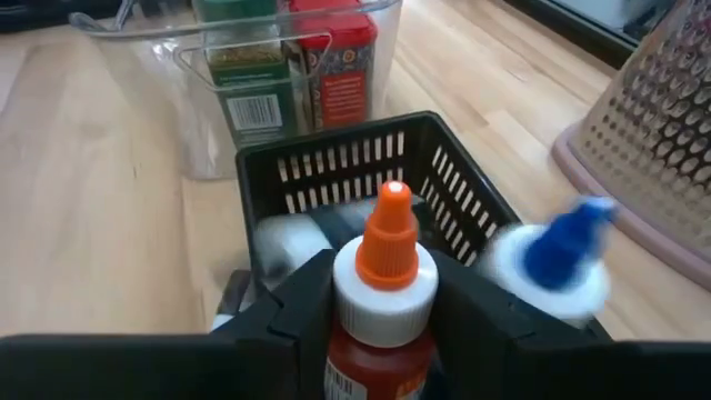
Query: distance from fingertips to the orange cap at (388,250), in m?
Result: 0.030
